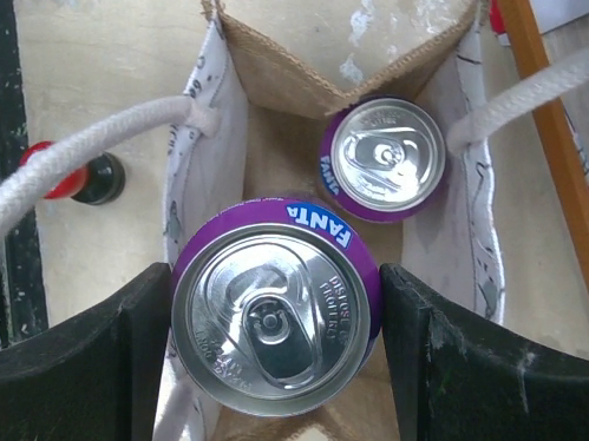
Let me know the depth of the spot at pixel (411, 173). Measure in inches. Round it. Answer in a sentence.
The range from the camera to the spot at pixel (411, 173) is 9 inches.
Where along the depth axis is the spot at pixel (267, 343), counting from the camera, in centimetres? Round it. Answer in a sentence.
The spot at pixel (267, 343) appears at a camera distance of 12 centimetres.
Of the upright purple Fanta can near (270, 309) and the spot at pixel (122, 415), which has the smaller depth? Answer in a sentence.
Of the spot at pixel (122, 415) and the upright purple Fanta can near (270, 309), the one nearer the lens is the spot at pixel (122, 415).
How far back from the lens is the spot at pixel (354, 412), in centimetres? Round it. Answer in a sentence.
In camera coordinates, the spot at pixel (354, 412) has a depth of 24 centimetres.
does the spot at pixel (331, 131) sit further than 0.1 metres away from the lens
yes
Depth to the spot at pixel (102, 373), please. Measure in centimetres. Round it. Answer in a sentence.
The camera sees the spot at pixel (102, 373) at a depth of 8 centimetres.
